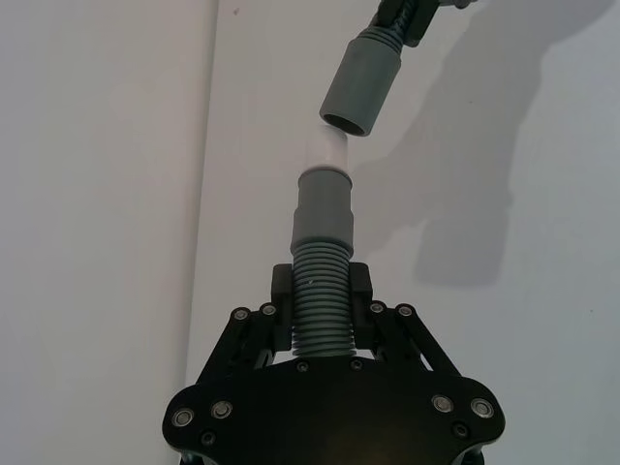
[request] Tell me the distance from the viewpoint to the point at (294, 326). (Unit: inches) Number only.
[reply] 5.7
[request] Checking: how far is the point at (473, 203) from my camera right now (inches)? Number only.
[reply] 10.7
[request] Checking: how far is the point at (563, 116) from the point at (104, 262) (inches)? Number only.
[reply] 14.7
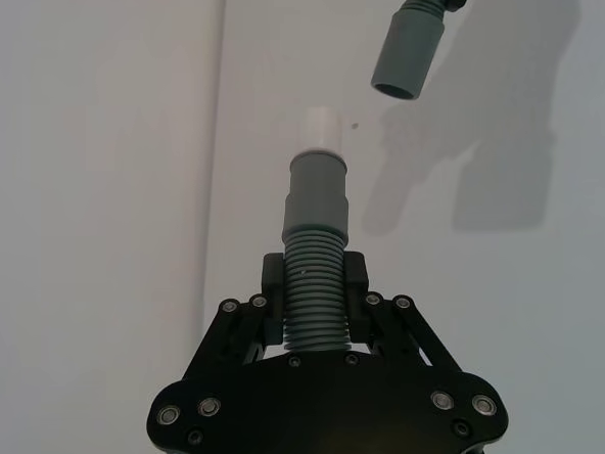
[request] Tell me the distance from the viewpoint to the point at (270, 145). (Unit: inches) Number only.
[reply] 14.6
[request] Checking: how far is the point at (210, 276) from my camera right now (inches)? Number only.
[reply] 13.8
[request] Checking: how far is the point at (210, 276) from the point at (214, 183) (inches)? Number only.
[reply] 3.6
